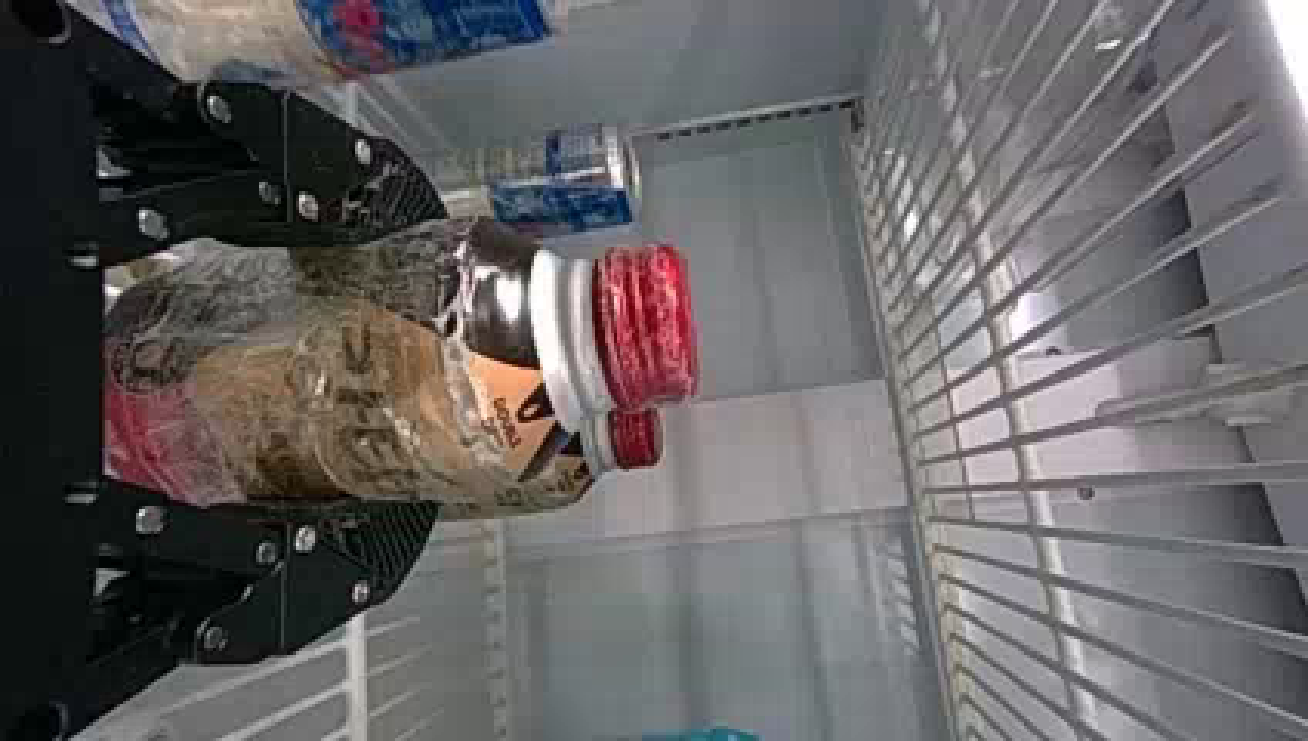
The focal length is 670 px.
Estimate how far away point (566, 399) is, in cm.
11.9
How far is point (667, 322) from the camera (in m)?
0.119
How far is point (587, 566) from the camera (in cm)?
46.0
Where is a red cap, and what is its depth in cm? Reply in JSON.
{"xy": [646, 341], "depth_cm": 11.9}
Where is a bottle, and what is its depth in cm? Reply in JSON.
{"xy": [393, 368], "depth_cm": 11.9}
